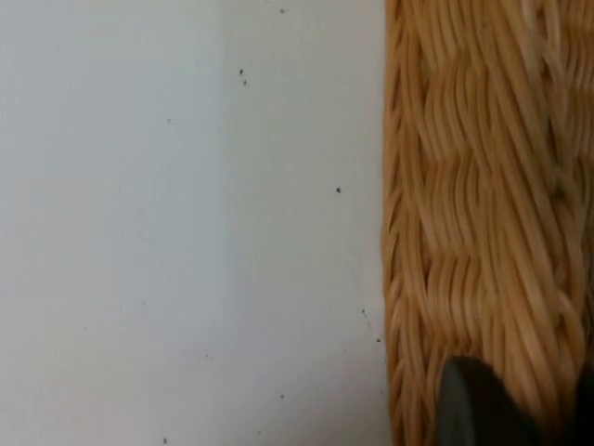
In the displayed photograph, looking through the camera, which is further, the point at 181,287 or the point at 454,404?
the point at 181,287

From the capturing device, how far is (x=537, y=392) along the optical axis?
0.355ft

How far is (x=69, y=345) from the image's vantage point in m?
0.128

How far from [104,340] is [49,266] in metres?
0.021

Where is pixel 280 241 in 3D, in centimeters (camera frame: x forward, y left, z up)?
(15.4, 0.5, -0.2)

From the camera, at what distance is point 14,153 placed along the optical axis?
12.4cm

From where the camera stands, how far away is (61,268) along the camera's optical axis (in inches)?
4.98

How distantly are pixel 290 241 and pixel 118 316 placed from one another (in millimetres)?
49

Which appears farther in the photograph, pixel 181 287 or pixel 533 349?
pixel 181 287

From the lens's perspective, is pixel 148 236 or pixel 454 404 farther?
pixel 148 236

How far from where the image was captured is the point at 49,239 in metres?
0.126

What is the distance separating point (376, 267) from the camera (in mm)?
160

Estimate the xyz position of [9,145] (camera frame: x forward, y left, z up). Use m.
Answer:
(0.124, 0.062, 0.019)

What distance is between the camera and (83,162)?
130mm

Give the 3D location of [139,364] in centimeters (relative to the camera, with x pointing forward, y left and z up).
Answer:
(13.8, 3.9, -3.2)

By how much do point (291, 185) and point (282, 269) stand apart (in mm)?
23

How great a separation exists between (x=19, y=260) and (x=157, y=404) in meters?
0.047

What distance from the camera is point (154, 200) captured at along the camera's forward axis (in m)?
0.137

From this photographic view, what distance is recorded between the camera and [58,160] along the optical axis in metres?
0.128

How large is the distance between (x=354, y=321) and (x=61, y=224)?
0.261 ft

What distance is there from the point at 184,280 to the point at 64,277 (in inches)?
1.07
